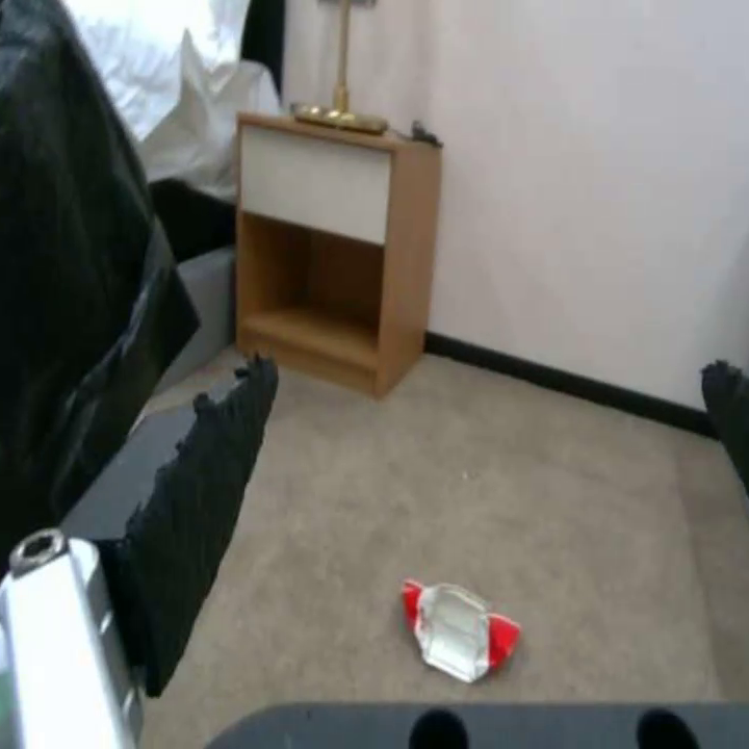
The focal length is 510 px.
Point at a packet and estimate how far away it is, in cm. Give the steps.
Position in the image: (458, 629)
Edges: (403, 605), (508, 658)
Apparent size = sqrt((508 - 403)^2 + (658 - 605)^2) = 118 px
Real size: about 14.2 cm
Distance from the camera = focal length * real size / apparent size = 510 * 14.2 / 118 = 61.4 cm
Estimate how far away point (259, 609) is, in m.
0.661
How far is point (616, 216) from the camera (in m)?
1.254
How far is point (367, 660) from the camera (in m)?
0.625
